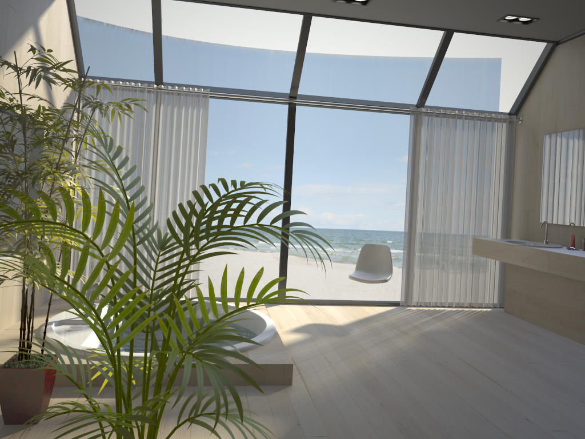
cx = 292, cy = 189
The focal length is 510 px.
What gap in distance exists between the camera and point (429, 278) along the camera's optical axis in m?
5.32

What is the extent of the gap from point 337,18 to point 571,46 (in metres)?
2.24

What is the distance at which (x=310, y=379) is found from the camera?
3.08 metres

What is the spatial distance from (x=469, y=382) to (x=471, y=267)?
7.75 ft

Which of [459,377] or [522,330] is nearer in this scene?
[459,377]

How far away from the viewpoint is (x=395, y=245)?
15433mm

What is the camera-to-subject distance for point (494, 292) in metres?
5.46

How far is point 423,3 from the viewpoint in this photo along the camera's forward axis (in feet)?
13.7

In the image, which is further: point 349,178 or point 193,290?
point 349,178

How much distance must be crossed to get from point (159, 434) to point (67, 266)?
149cm

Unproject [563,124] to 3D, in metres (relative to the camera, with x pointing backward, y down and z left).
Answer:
(-4.82, -0.62, -2.58)

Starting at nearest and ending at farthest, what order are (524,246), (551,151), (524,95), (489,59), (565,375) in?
(565,375) → (524,246) → (551,151) → (524,95) → (489,59)

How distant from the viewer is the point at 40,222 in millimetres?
1203

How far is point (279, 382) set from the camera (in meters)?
2.96

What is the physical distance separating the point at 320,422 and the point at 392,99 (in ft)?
45.6

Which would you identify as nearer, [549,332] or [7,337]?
[7,337]

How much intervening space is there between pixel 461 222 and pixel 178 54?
38.0 feet

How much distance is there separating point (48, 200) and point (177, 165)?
149 inches

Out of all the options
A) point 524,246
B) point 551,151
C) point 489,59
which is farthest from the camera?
point 489,59

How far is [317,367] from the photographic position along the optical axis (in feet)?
10.8

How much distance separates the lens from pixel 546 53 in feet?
16.5

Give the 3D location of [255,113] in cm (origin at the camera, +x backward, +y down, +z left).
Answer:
(-1543, -231, 114)

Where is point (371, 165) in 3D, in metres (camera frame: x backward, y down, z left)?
(-15.54, -0.73, -2.41)
